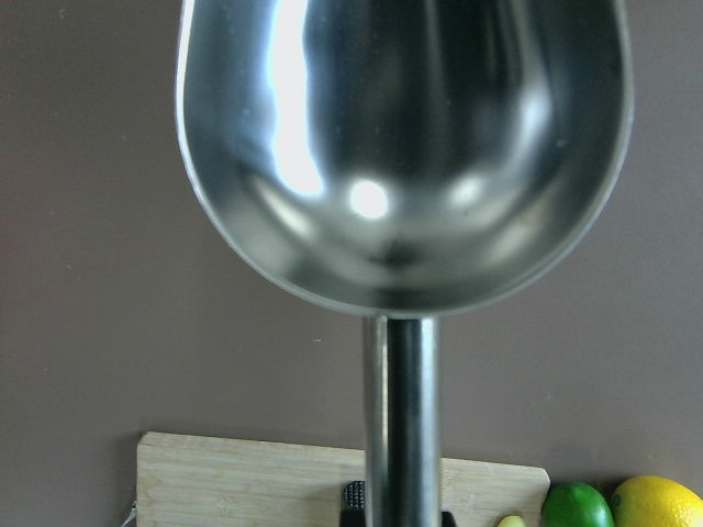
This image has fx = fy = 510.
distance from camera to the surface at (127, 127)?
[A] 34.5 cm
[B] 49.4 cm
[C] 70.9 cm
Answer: A
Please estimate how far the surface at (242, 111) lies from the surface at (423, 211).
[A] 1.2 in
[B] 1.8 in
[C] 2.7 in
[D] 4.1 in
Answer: B
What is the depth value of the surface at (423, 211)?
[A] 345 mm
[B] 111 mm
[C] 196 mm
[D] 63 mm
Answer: B
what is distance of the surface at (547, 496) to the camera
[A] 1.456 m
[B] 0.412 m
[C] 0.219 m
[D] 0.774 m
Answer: B
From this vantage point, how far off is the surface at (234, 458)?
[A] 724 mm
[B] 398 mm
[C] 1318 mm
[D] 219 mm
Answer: B
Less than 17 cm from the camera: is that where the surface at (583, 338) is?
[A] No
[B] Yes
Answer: A
